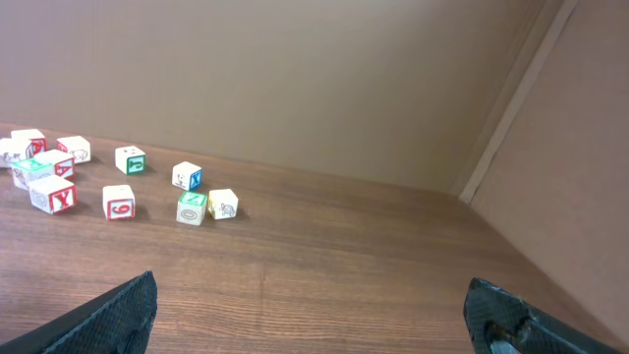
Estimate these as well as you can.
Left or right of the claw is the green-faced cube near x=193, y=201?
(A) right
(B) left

(B)

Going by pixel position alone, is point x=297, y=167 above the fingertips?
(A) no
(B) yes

(B)

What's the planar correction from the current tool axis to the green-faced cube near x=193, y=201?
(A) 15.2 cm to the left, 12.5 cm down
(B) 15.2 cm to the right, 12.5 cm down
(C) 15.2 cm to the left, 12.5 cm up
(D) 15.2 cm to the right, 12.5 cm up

(A)

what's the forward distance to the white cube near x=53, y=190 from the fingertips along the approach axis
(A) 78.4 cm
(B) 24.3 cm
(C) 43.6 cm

(B)

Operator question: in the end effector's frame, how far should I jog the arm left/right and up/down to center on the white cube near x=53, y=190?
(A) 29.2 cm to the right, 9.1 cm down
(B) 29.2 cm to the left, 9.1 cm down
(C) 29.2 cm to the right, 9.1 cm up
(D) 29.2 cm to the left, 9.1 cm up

(B)

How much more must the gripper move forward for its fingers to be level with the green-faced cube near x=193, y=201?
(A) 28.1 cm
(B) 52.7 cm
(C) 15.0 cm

(A)

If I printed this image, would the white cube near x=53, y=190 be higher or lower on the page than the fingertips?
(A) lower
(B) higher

(B)

